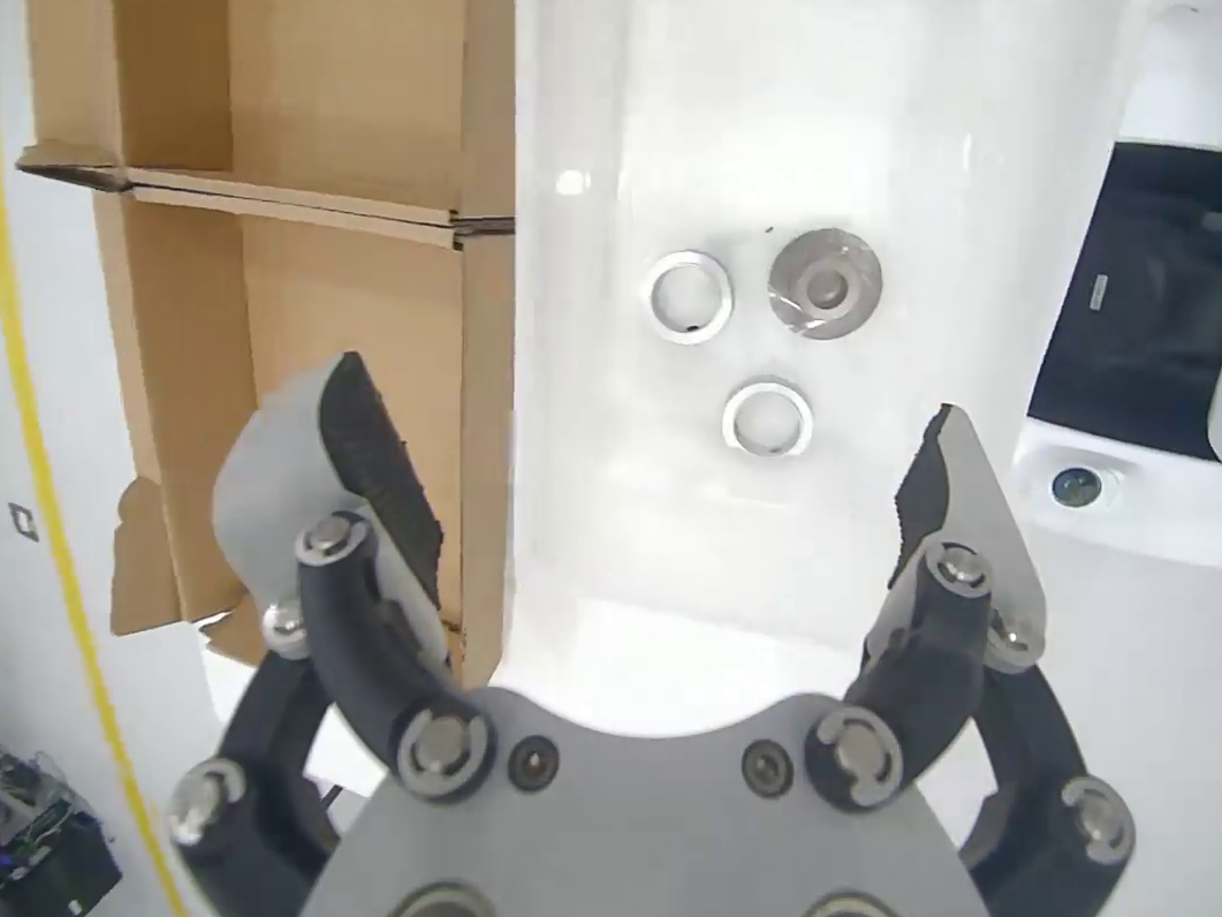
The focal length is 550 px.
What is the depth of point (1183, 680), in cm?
97.2
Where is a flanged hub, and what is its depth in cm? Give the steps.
Location: (826, 286)
Edge pixels: (789, 327), (861, 238)
Size in pixels = √((861 − 789)² + (327 − 238)²) = 114 px
Real size ≈ 5.5 cm
Distance from the camera = focal length × real size / size in pixels = 550 × 5.5 / 114 = 26.5 cm
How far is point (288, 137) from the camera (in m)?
0.332
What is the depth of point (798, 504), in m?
0.320
